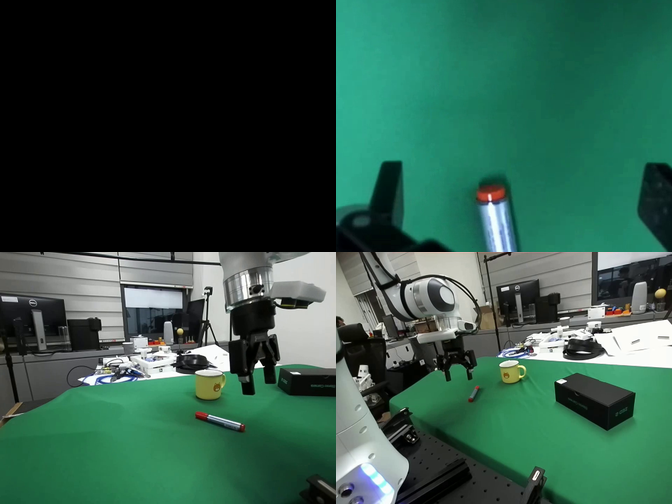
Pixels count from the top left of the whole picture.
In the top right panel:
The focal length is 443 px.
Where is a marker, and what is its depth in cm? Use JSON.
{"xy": [500, 239], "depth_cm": 26.4}
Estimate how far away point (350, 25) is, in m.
0.264
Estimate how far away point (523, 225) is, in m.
0.277
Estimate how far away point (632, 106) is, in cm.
26.8
